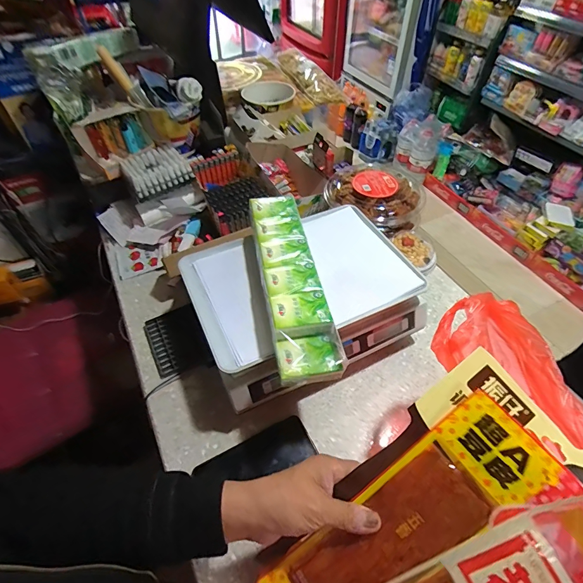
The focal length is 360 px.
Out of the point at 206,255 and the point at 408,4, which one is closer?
the point at 206,255

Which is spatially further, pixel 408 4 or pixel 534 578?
pixel 408 4

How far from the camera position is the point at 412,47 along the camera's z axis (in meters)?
2.385

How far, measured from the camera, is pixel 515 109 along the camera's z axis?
2.158 m

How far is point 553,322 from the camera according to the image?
1.861m

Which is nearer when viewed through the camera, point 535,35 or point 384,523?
point 384,523

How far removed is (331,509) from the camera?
0.967 ft

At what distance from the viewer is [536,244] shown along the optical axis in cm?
202.3

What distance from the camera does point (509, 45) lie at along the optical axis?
2060mm

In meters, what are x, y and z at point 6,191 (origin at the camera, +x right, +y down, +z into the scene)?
(-0.895, -0.314, 1.122)

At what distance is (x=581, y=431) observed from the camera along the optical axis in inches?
14.88

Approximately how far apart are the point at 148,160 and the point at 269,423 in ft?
2.009

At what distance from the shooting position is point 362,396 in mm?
563

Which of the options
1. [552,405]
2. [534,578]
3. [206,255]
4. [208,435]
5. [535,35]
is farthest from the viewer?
[535,35]

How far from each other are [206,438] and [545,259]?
2187mm

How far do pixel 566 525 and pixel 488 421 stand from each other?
3.19 inches

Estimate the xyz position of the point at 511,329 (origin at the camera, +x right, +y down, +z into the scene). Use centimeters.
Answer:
(25.1, 4.3, 40.8)

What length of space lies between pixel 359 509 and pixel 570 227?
2.224m

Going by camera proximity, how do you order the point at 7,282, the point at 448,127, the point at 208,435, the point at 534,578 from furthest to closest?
the point at 448,127 → the point at 7,282 → the point at 208,435 → the point at 534,578

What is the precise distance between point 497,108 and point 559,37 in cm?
44.5

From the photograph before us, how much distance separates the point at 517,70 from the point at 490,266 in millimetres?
1158

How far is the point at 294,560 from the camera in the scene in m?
0.318

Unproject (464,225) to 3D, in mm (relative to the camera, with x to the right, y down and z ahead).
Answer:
(1111, -422, 2296)
